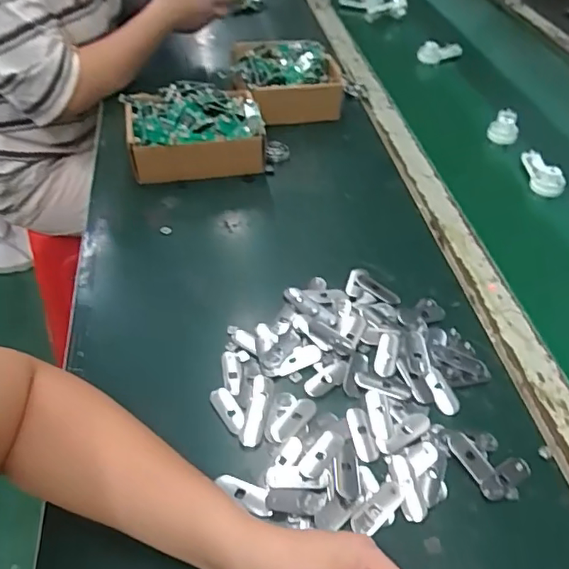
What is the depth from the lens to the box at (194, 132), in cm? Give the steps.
Opposite edges: (125, 132), (265, 132)
Physical size across the view: about 18.3 cm
Apparent size = 265 - 125 = 140 px
Focal length: about 540 px
Distance from the camera = focal length * physical size / apparent size = 540 * 18.3 / 140 = 70.6 cm
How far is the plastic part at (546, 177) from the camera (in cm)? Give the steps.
Opposite edges: (532, 150), (549, 199)
Physical size across the view: about 6.9 cm
Apparent size = sqrt((549 - 532)^2 + (199 - 150)^2) = 52 px
Distance from the camera = focal length * physical size / apparent size = 540 * 6.9 / 52 = 71.7 cm
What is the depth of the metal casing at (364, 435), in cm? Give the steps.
Opposite edges: (352, 408), (371, 463)
Physical size across the view: about 4.9 cm
Apparent size = sqrt((371 - 352)^2 + (463 - 408)^2) = 58 px
Distance from the camera = focal length * physical size / apparent size = 540 * 4.9 / 58 = 45.6 cm
